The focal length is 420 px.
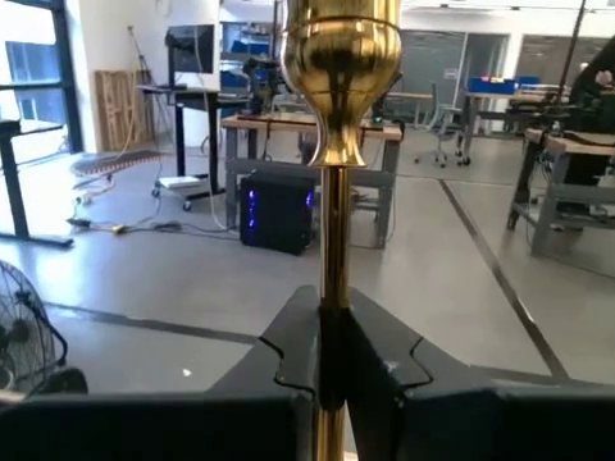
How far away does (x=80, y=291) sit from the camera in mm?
2248

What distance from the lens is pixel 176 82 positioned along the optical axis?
11.223ft

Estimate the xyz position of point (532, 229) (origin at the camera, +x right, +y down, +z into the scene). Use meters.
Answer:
(1.957, -0.005, 3.672)

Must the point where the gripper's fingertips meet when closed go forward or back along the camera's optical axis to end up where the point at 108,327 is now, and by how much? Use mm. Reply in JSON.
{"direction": "forward", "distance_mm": 1857}

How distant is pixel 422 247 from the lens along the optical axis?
10.345ft

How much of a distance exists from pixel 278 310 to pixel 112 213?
188.4cm

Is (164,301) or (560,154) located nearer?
(164,301)

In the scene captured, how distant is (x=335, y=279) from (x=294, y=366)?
1.19 inches

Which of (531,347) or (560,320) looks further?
(560,320)

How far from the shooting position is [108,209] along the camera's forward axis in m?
3.391

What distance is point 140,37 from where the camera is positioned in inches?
218.07

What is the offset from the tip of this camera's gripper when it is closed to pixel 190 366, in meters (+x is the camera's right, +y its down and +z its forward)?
(-0.512, 0.568, 1.654)

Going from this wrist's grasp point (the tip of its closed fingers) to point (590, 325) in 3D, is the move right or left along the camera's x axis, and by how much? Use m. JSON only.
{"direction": "right", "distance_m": 1.550}

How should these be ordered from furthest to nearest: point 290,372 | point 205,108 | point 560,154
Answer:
point 205,108 → point 560,154 → point 290,372

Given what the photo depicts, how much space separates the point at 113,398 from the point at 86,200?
4.021m

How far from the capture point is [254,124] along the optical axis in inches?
111.39

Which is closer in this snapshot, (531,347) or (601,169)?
(531,347)

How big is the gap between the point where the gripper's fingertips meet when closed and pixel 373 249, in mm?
3021

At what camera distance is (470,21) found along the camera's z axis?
17.119ft

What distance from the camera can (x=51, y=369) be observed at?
1.582 m

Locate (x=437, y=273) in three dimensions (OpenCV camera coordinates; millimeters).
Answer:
(860, 285, 2787)

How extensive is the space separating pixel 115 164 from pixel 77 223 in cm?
187.1

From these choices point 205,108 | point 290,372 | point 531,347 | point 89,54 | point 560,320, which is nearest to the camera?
point 290,372

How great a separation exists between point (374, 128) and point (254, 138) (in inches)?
38.17

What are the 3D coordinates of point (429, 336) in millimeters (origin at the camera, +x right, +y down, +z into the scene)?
(615, 533, 2112)

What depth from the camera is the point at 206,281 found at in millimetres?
2451

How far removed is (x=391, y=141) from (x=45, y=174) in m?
3.509
